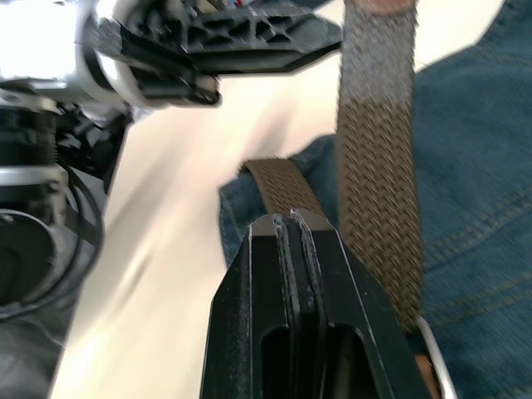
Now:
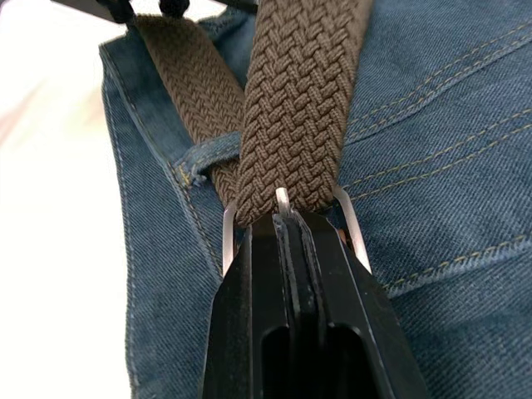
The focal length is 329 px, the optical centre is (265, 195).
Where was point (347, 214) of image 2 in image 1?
[429, 344]
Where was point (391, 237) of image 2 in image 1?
[467, 362]
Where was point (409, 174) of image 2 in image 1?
[477, 307]
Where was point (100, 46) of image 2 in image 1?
[220, 188]
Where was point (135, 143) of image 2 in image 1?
hidden
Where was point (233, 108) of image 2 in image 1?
hidden
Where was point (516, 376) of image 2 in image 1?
out of view
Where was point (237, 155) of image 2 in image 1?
hidden
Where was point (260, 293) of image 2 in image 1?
on the gripper
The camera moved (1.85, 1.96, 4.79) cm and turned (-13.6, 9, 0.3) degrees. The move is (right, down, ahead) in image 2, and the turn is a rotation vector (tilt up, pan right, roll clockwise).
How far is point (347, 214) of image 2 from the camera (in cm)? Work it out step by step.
In image 1: (429, 344)
Lens distortion: small
Without the rotation = (429, 344) rotated by (13.6, -9, -0.3) degrees = (360, 251)
Parallax in y = 251 - 214 = 37 px
Pixels from centre = 251 - 195 = 56 px
Depth = (focal length * move down - pixels from centre * move ahead) / parallax = (329 * 1.96 - 56 * 4.79) / 37 = (644.84 - 268.24) / 37 = 376.6 / 37 = 10.2 cm
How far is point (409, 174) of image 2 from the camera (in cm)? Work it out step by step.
In image 1: (477, 307)
Lens distortion: small
Without the rotation = (477, 307) rotated by (13.6, -9, -0.3) degrees = (403, 219)
Parallax in y = 219 - 174 = 45 px
Pixels from centre = 219 - 195 = 24 px
Depth = (focal length * move down - pixels from centre * move ahead) / parallax = (329 * 1.96 - 24 * 4.79) / 45 = (644.84 - 114.96) / 45 = 529.88 / 45 = 11.8 cm
